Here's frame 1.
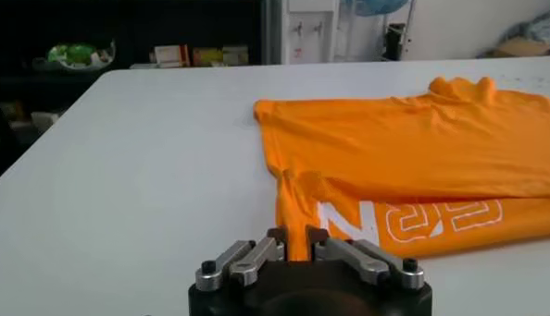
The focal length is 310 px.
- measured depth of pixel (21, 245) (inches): 10.4
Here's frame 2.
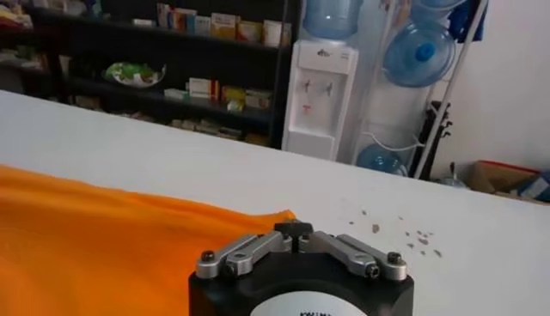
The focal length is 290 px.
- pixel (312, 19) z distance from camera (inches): 51.5
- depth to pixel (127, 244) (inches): 10.7
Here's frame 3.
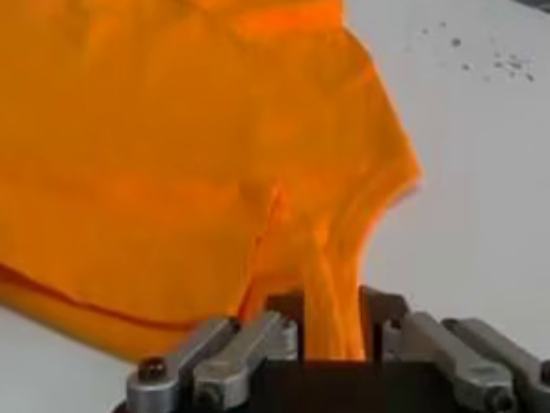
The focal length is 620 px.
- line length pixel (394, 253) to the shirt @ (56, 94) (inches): 8.4
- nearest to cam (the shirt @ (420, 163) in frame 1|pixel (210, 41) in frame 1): shirt @ (420, 163) in frame 1
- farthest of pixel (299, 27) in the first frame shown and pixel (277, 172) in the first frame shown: pixel (299, 27) in the first frame shown
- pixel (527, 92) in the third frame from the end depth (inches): 22.4
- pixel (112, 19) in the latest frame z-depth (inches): 16.7
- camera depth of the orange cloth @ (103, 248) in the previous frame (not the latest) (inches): 10.5
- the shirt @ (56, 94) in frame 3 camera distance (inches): 14.1
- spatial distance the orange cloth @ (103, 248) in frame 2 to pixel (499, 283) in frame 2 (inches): 15.6
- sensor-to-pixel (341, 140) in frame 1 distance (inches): 15.9
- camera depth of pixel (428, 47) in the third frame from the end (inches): 81.5
